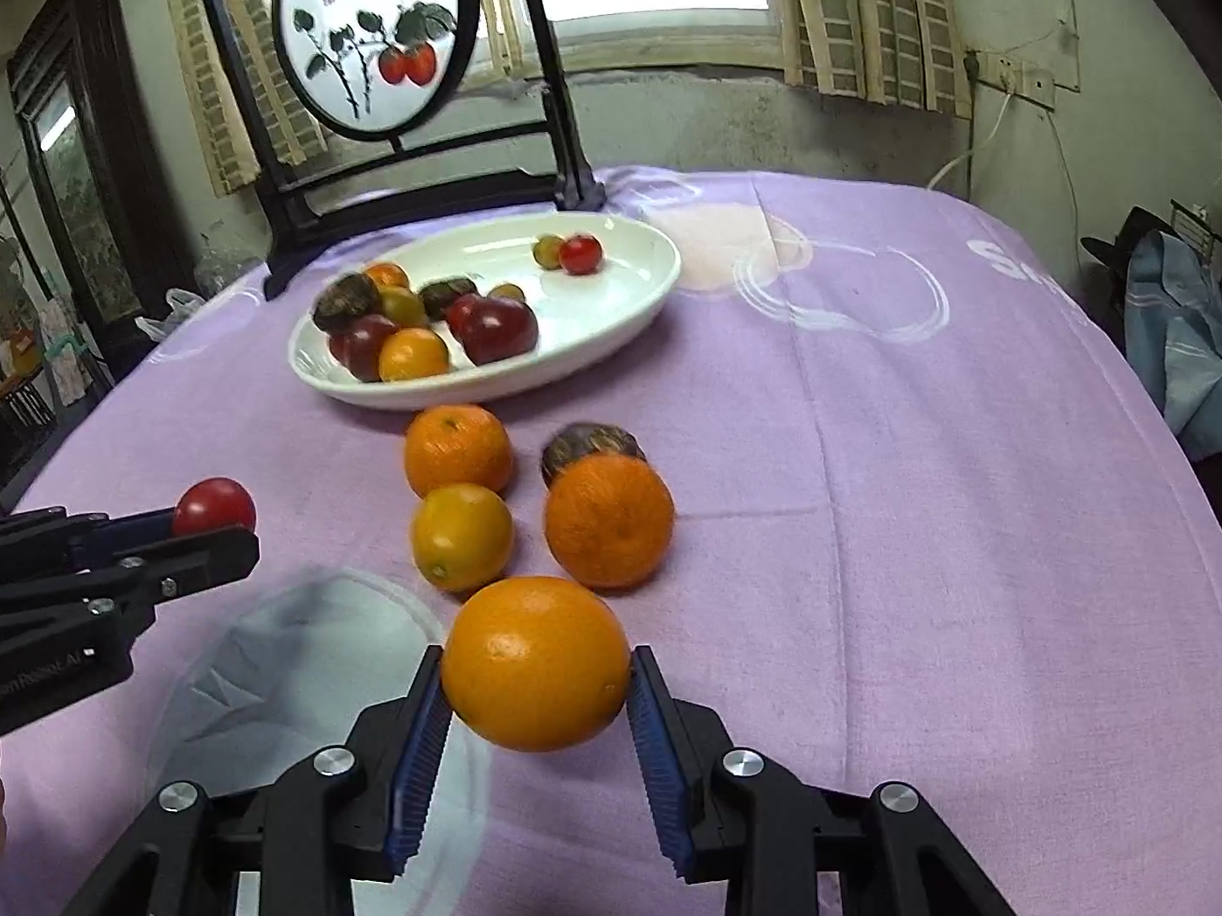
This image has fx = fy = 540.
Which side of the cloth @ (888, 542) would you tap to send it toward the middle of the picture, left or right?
right
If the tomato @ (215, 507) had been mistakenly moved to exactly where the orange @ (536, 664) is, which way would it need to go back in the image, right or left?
left
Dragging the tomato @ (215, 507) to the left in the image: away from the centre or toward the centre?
away from the centre
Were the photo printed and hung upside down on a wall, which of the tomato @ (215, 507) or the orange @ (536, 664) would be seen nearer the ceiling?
the orange
